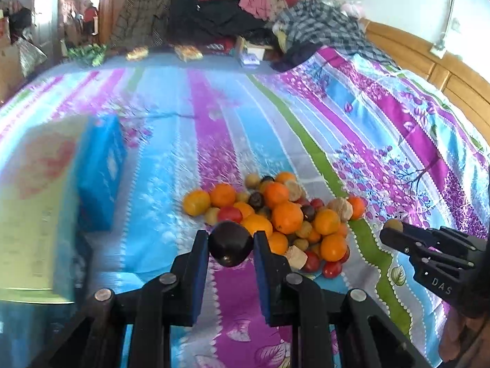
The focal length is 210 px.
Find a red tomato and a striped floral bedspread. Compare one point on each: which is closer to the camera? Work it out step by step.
Red tomato: at (228, 213), depth ≈ 26.9 cm
Striped floral bedspread: at (357, 126), depth ≈ 62.3 cm
Comparison: 26.9 < 62.3
Closer: red tomato
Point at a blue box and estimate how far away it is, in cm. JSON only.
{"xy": [104, 153], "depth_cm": 24.7}
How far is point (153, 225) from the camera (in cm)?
27.0
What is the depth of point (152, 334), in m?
0.048
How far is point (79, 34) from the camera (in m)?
1.266
